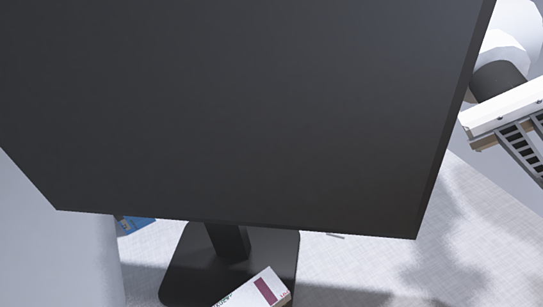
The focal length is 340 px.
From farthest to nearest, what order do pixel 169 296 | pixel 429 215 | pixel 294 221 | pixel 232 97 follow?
pixel 429 215 > pixel 169 296 > pixel 294 221 > pixel 232 97

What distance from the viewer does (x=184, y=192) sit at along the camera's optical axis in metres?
0.450

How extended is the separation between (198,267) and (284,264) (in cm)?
14.7

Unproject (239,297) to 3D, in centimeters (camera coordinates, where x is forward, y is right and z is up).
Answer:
(35.0, -3.4, -15.0)

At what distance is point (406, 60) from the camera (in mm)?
272

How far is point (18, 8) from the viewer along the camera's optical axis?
29.9cm

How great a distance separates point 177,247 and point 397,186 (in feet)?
1.331

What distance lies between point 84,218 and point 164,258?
4.168 feet

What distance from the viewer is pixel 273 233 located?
604 mm

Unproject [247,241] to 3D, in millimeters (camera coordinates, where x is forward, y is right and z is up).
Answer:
(560, -40, -147)

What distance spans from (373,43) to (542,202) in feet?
5.296

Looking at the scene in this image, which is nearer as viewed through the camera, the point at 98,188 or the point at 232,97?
the point at 232,97

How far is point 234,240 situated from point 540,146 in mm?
1800

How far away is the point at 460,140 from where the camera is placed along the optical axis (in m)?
1.757

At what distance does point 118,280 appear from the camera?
4.525ft

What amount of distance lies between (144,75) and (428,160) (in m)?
0.295

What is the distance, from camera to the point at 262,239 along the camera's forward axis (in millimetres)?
597

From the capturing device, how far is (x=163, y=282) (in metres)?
0.557

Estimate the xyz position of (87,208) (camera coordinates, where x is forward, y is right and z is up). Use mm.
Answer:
(522, -286, -85)

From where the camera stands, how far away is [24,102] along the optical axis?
0.382 m

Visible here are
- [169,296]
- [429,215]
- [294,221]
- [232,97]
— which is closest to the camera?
[232,97]

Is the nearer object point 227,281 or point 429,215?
point 227,281
